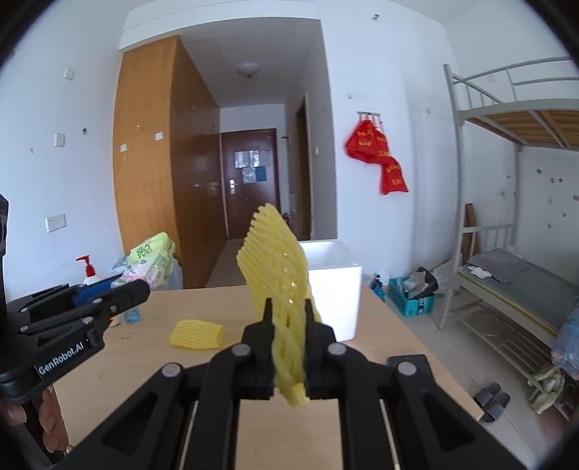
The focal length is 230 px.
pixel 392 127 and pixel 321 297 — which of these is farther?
pixel 392 127

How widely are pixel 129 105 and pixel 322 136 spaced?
68.25 inches

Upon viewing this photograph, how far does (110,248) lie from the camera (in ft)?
4.753

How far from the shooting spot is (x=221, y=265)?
9.721ft

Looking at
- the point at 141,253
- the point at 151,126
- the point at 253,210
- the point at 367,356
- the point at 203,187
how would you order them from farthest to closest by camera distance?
the point at 253,210 → the point at 203,187 → the point at 151,126 → the point at 367,356 → the point at 141,253

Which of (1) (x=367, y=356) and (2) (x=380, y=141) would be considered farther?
(2) (x=380, y=141)

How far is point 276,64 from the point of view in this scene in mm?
2241

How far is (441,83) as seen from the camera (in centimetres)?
153.7

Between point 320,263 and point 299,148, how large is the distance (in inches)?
102.93

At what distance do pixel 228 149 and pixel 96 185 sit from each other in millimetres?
2927

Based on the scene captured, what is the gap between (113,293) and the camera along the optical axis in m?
0.120

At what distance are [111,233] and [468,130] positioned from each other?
351.1 cm

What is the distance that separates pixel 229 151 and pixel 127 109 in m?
2.600

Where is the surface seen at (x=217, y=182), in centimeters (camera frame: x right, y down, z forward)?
(-118.2, -88.4, 362.2)

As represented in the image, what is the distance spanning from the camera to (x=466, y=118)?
93.7cm

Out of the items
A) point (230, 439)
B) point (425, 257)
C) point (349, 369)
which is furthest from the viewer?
point (425, 257)

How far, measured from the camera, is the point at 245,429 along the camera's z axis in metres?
0.223

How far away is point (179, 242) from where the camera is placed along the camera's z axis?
171.4 centimetres

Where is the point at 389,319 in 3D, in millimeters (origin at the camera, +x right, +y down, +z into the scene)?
(226, 189, 460)

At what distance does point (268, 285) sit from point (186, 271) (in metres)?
1.936

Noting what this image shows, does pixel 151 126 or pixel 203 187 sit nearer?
pixel 151 126

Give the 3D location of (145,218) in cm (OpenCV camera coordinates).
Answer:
(-117.5, -14.5, 162.0)

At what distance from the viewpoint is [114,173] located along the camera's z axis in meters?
1.486
